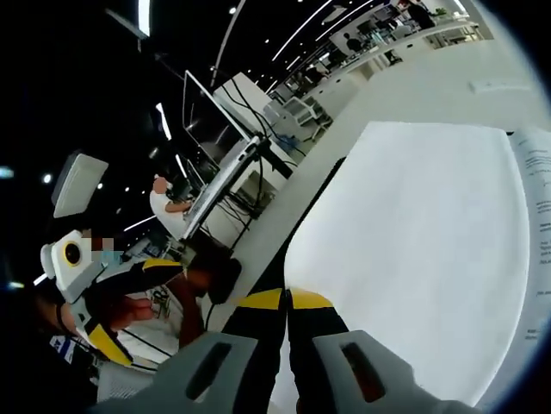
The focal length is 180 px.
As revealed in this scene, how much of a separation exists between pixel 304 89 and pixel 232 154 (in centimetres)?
460.4

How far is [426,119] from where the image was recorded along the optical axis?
18.8 cm

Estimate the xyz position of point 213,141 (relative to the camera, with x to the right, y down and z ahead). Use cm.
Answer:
(-20.9, -20.7, 48.8)

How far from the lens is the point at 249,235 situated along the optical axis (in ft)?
1.325

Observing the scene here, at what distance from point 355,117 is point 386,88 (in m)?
0.178

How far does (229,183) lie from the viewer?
38.3 centimetres

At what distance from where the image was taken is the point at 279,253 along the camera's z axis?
0.867ft

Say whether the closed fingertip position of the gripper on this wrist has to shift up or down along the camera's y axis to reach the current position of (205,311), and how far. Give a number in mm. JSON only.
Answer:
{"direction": "down", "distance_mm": 147}

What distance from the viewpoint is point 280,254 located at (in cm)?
26.0

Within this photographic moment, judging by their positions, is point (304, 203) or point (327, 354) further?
point (304, 203)

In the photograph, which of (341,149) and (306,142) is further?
(306,142)

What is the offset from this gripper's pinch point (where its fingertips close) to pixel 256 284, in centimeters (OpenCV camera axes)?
(-4.2, 4.5, 12.4)

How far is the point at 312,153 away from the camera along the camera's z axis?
1.496ft

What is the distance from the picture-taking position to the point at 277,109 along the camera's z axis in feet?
10.247

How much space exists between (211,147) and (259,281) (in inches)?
18.26

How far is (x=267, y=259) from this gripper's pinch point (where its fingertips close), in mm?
156

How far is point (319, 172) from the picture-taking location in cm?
34.9

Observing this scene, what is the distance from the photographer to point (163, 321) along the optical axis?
0.425m

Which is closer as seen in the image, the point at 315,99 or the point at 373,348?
the point at 373,348

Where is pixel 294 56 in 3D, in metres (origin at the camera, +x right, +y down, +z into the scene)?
(0.340, -4.458, 3.829)

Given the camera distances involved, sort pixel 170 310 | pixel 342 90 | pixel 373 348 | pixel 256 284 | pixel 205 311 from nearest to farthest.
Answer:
pixel 373 348 < pixel 256 284 < pixel 205 311 < pixel 170 310 < pixel 342 90

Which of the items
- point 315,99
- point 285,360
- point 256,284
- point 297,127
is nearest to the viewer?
point 285,360

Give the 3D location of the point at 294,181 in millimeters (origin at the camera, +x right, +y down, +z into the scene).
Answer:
(27, -69, 415)

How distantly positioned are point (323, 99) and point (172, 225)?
2.677 m

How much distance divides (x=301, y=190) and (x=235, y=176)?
0.505ft

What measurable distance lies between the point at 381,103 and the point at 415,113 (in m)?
0.162

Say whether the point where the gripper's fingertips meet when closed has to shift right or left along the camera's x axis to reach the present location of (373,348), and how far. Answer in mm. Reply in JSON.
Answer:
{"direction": "right", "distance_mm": 30}
